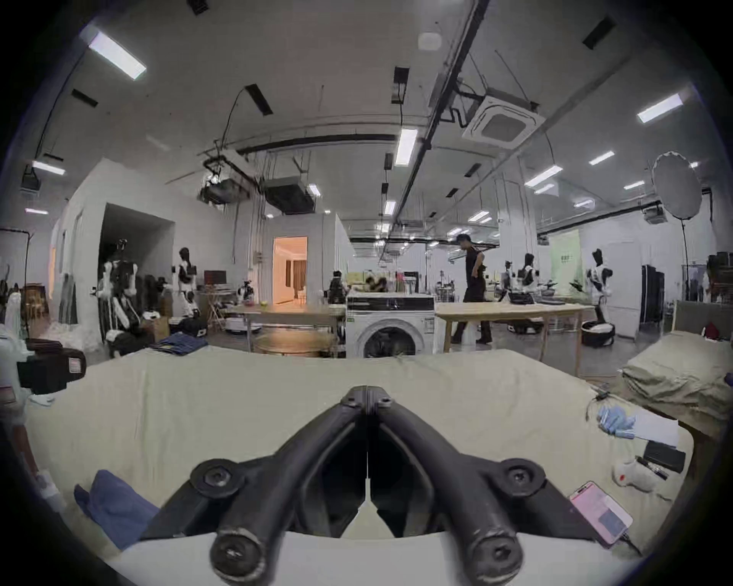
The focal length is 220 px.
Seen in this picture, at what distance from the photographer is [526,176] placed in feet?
17.20

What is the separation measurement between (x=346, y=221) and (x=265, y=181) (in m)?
4.21

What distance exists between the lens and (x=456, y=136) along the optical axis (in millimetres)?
4764

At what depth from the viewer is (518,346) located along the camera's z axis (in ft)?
9.35

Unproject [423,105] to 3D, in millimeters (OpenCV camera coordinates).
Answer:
(1198, -3937, 3314)

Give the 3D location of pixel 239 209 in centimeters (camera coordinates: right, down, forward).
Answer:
(-381.1, -250.9, 549.3)

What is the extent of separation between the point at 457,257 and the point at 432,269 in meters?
1.10

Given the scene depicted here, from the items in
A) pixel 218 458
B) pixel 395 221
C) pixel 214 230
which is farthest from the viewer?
pixel 395 221

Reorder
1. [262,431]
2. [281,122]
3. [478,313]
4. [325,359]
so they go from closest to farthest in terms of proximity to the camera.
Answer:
[262,431] → [325,359] → [478,313] → [281,122]

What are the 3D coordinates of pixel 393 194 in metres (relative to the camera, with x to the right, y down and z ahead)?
(1.147, -4.127, 8.424)

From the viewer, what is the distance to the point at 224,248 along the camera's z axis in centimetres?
534.9

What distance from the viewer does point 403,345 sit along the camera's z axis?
1428 millimetres

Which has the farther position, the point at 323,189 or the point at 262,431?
the point at 323,189

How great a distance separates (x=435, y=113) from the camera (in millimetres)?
2580

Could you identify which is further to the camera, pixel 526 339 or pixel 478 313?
pixel 526 339

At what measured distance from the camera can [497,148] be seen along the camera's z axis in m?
4.91

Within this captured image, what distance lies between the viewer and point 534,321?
3.28 m

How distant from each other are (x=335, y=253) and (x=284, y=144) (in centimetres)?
358.8

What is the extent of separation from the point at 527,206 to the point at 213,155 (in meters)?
8.97

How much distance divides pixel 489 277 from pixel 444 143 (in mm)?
4410

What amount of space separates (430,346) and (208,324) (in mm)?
4494

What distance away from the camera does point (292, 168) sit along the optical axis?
6619 mm
